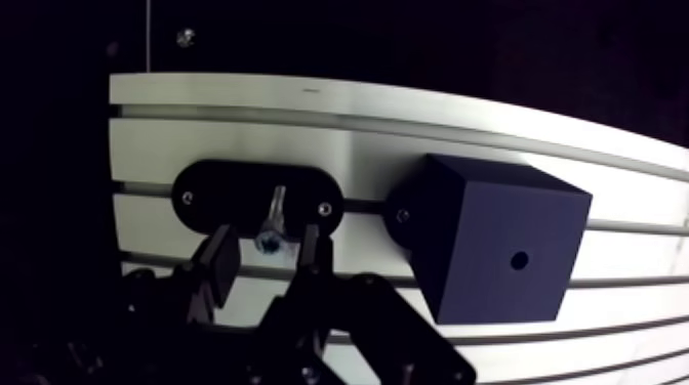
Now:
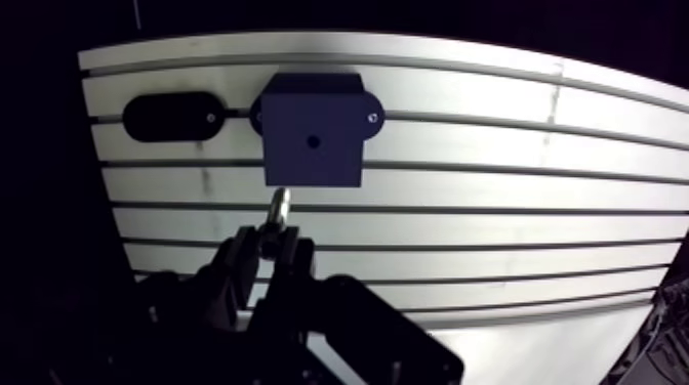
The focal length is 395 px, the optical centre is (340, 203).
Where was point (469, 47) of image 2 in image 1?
[634, 140]
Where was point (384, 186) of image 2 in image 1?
hidden
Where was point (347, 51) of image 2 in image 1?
[517, 134]
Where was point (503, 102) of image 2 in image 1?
[653, 206]
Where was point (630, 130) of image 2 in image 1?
out of view
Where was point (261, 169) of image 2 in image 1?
hidden
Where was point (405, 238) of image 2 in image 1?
[531, 369]
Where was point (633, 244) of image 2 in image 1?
out of view
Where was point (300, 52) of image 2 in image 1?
[464, 127]
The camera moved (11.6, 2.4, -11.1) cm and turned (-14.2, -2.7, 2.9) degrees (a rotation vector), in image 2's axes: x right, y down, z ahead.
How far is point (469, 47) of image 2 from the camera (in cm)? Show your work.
Same point in image 1: (634, 140)
Lens distortion: too large to triangulate
Estimated depth ≈ 31.4 cm
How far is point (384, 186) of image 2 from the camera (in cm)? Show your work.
Same point in image 1: hidden, so can't triangulate
Estimated depth ≈ 38.6 cm
